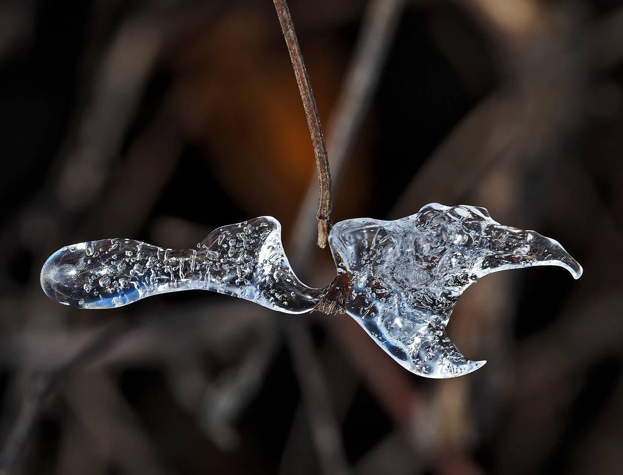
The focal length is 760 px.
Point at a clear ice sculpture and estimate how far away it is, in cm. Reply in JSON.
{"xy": [366, 282], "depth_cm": 11.4}
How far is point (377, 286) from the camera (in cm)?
11.4
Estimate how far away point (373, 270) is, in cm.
11.4
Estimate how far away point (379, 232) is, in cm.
11.3
